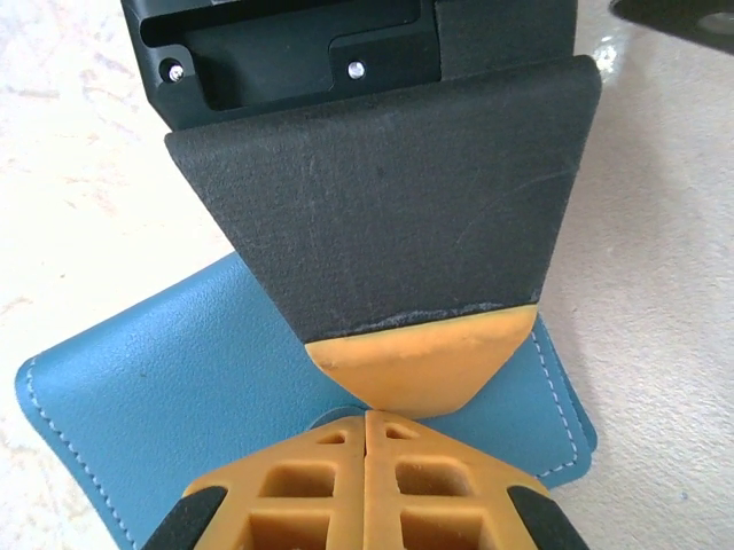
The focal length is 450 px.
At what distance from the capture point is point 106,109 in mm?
171

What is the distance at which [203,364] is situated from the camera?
9.1 cm

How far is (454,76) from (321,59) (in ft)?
0.06

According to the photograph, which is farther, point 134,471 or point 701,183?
point 701,183

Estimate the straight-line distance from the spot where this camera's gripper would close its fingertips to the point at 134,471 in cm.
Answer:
5.0

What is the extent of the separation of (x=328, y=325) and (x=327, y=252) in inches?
0.44

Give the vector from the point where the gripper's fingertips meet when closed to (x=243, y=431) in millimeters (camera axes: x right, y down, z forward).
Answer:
(-26, -1, 0)

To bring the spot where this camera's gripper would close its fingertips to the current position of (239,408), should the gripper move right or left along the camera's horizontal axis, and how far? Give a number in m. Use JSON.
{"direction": "left", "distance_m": 0.026}

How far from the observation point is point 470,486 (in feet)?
0.21

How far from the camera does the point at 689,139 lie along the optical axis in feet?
0.40

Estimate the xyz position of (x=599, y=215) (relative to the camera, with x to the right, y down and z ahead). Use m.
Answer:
(0.063, -0.015, 0.121)

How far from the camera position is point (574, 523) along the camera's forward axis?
0.334 ft

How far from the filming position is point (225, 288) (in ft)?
0.29

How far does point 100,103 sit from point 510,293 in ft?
0.58

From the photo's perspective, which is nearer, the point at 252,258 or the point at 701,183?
the point at 252,258

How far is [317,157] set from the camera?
0.06m

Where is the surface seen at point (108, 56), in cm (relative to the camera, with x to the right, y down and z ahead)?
(-10.3, -8.7, 18.0)

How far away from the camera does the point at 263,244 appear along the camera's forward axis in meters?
0.06

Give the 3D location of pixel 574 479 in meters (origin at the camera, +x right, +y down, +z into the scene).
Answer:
(0.047, 0.047, 0.101)

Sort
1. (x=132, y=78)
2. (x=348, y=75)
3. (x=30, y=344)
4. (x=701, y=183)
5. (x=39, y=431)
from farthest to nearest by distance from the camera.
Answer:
1. (x=132, y=78)
2. (x=30, y=344)
3. (x=701, y=183)
4. (x=39, y=431)
5. (x=348, y=75)

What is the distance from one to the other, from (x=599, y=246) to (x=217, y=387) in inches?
3.96

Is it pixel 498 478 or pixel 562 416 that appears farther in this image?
pixel 562 416

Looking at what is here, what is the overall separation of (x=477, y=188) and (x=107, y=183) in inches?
5.82

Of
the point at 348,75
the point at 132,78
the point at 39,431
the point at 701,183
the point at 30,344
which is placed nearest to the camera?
the point at 348,75

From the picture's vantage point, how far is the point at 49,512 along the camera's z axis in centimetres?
12.8

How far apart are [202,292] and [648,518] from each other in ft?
0.36

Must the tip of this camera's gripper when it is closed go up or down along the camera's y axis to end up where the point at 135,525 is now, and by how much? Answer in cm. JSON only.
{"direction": "down", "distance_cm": 2.1}
